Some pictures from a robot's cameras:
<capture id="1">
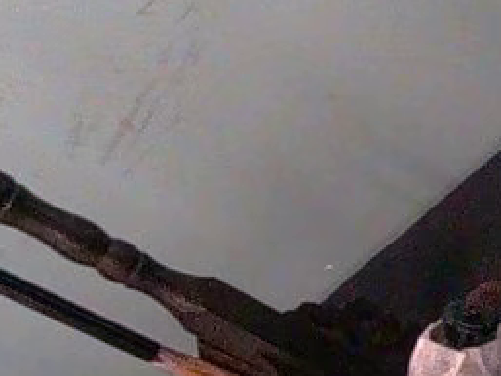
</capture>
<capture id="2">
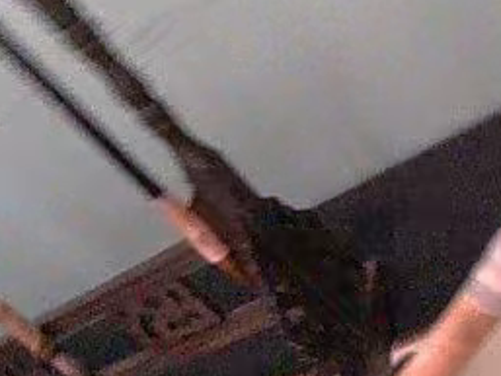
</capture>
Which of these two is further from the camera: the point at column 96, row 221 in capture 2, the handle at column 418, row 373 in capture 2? point at column 96, row 221 in capture 2
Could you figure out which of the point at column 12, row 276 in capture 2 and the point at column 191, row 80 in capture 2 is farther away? point at column 12, row 276 in capture 2
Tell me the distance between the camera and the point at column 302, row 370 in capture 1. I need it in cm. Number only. 25.0
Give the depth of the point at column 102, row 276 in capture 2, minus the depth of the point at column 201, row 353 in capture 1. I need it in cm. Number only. 36.2
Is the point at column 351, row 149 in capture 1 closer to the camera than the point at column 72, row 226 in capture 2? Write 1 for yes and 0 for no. 1
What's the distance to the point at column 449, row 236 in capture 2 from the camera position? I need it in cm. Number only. 40.0
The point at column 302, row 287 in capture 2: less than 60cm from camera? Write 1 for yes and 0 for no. 1
